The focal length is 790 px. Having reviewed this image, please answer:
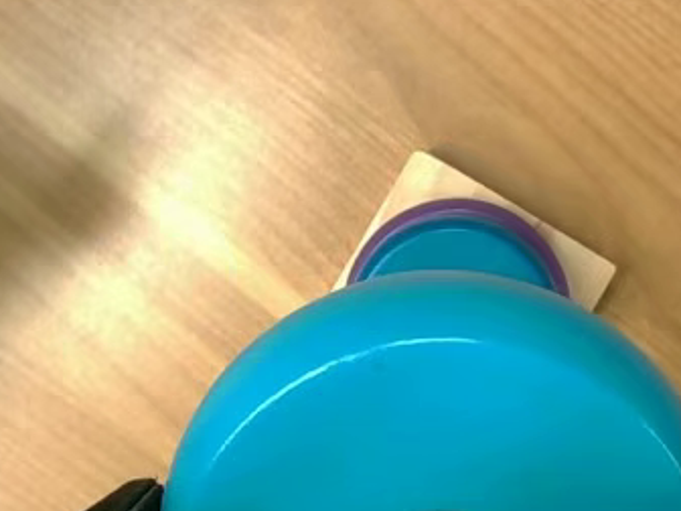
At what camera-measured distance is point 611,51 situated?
0.282 metres

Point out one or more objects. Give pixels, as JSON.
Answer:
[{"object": "purple ring", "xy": [463, 205]}, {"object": "light blue ring", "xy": [442, 418]}]

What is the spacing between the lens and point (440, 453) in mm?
83

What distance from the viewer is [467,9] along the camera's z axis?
0.952 feet

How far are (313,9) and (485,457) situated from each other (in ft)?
0.812

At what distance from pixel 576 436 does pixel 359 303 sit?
2.8 cm

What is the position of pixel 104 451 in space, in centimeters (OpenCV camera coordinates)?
(-9.3, 7.8, 32.9)

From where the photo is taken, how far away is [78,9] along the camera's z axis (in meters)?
0.316

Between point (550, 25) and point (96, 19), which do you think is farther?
point (96, 19)

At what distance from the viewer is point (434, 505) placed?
84 millimetres

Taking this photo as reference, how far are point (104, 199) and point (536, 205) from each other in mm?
168

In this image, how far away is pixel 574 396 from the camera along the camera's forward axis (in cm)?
8.1

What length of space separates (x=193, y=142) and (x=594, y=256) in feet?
0.518

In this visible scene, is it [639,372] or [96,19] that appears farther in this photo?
[96,19]

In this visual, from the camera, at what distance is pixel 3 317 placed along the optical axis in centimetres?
33.2

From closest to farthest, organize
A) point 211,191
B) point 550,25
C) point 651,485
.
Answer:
1. point 651,485
2. point 550,25
3. point 211,191

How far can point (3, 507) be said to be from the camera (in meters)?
0.339

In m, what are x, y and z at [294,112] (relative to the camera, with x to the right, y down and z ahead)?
(-0.017, -0.055, 0.305)
